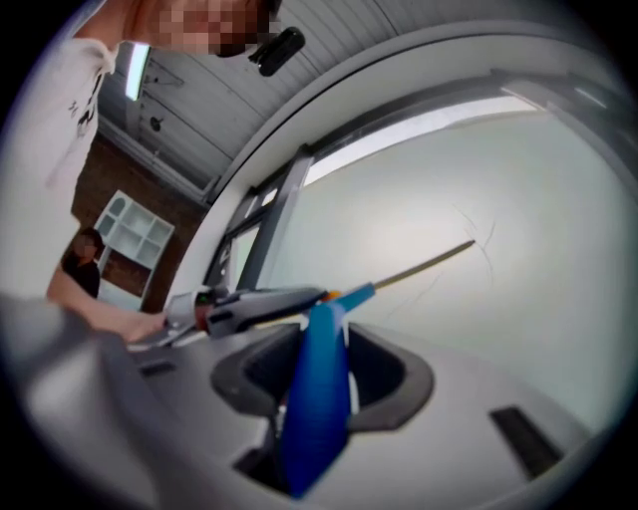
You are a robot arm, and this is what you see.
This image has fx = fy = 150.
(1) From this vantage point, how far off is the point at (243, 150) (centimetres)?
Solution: 137.0 cm
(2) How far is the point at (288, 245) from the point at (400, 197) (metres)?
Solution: 0.543 m
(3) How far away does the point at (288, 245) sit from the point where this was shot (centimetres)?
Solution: 74.5 cm
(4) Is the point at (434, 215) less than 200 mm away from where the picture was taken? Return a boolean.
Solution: false
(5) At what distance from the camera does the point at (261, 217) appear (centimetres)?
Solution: 96.5 cm
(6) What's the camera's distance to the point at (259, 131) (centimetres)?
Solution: 117.5 cm
